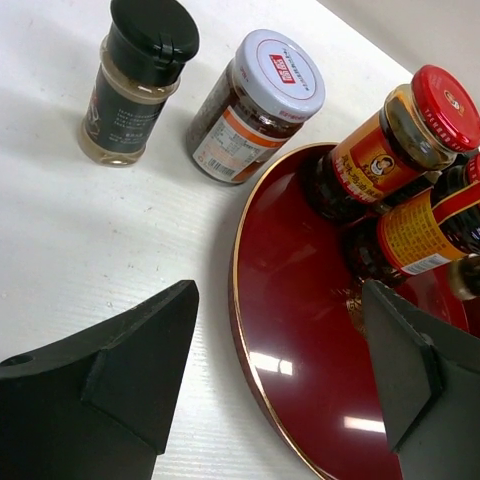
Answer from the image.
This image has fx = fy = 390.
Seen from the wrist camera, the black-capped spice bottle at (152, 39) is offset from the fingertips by 0.057 metres to the left.
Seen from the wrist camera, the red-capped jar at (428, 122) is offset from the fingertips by 0.091 metres to the right.
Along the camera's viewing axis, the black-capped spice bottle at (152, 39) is 0.173 metres out.
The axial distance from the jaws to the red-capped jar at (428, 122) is 0.133 metres.
